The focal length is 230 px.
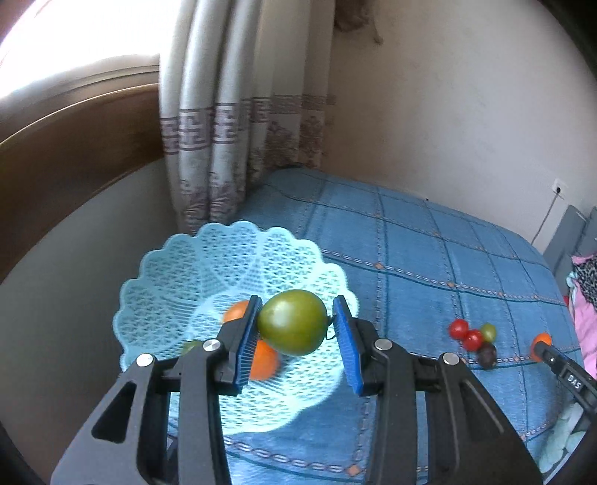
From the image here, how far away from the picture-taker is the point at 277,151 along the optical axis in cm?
55.7

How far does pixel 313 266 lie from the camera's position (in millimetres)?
241

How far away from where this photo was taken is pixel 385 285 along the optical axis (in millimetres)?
282

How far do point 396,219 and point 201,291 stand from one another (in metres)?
0.352

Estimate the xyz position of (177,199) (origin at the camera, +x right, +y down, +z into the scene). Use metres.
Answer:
(-0.166, -0.064, 0.284)

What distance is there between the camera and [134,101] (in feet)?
0.621

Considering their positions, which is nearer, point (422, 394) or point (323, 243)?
point (422, 394)

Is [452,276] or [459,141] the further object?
[459,141]

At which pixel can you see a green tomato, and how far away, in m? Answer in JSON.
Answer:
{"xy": [293, 323], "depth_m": 0.098}

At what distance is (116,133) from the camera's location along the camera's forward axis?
18.7 centimetres

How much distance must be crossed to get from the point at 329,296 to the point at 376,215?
0.781 feet

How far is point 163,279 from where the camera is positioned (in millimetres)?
212

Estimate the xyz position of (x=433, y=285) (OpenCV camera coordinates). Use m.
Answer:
(0.198, 0.059, 0.289)

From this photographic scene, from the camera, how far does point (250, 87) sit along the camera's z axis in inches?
10.66

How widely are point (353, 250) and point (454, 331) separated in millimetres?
182

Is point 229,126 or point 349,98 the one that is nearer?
point 229,126

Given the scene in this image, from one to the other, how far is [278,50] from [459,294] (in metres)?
0.579

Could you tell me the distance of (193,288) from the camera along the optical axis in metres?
0.235
